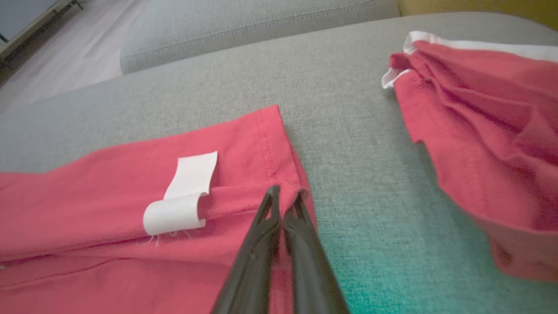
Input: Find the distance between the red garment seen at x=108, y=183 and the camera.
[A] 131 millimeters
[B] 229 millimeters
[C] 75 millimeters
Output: [A]
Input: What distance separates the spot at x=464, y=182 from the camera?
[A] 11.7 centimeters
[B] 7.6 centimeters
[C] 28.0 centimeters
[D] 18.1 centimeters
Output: [B]
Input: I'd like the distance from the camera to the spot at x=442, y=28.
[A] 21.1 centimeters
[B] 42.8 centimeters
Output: [A]
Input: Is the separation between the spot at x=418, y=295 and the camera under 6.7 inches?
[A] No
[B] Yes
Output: [B]
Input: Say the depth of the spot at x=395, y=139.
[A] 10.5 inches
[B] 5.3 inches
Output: [B]
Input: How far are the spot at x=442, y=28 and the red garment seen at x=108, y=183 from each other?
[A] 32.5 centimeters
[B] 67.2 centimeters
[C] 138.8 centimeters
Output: [A]
